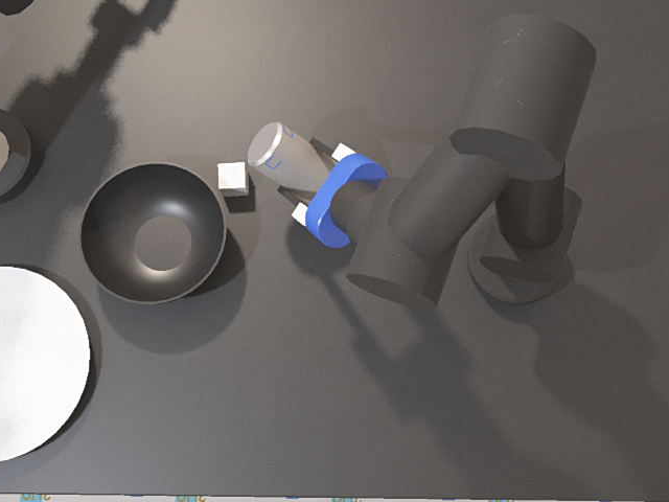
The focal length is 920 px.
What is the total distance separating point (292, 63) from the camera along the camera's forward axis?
1345 millimetres

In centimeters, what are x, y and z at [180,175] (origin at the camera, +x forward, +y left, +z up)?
(126.2, 21.0, 10.3)

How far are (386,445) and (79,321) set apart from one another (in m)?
0.440

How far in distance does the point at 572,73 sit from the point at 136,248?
0.731 meters

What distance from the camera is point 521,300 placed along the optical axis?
121.3cm

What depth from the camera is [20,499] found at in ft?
6.802

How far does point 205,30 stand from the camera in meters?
1.363

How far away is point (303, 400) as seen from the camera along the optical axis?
1228mm

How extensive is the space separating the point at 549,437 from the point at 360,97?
1.782 ft

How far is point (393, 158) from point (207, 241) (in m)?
0.286

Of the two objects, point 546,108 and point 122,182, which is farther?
point 122,182

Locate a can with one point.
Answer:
[290,160]

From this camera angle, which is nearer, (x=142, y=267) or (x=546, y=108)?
(x=546, y=108)

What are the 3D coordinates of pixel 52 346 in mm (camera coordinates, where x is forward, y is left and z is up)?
(1255, 380, -129)

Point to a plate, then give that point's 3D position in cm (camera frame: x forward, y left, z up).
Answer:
(0, 363), at (125.3, 44.9, -15.1)

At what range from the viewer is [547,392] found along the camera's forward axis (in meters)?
1.215

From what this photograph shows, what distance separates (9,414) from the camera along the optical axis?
123.6 cm

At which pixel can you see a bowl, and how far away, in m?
[153,232], 1.288 m

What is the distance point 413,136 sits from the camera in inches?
51.58

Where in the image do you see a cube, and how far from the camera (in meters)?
(233, 179), 1.267 meters
